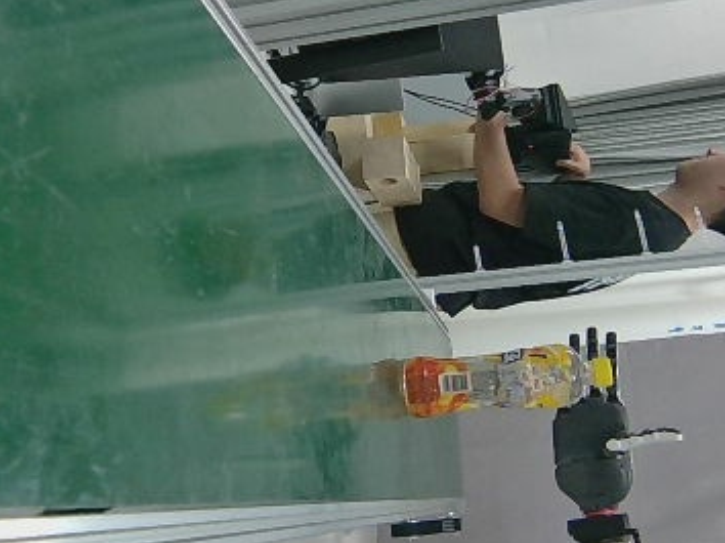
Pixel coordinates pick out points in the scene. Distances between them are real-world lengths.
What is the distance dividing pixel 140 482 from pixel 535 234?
5.882 ft

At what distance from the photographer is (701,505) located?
5.532 ft

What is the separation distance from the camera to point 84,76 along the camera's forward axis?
0.325 meters

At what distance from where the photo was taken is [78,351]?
30.2 centimetres

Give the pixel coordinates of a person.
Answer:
(584, 218)

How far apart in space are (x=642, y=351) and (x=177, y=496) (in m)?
1.504

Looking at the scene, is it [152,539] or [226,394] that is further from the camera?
[226,394]

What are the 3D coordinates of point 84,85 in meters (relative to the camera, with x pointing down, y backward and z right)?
(-0.065, -0.324, -0.097)

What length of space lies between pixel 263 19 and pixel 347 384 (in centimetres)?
29.9

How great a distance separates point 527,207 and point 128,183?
1801 mm

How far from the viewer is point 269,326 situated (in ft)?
1.735

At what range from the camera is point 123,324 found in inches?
13.25

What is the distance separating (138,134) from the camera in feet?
1.199

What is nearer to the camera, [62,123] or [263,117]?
[62,123]

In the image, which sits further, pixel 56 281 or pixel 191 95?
pixel 191 95

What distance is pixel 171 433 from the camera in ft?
1.221

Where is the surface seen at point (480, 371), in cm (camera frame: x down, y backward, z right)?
(11.6, -111.1, 13.7)

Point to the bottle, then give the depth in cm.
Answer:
(492,384), 111.1 cm

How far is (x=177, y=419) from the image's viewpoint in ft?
1.249
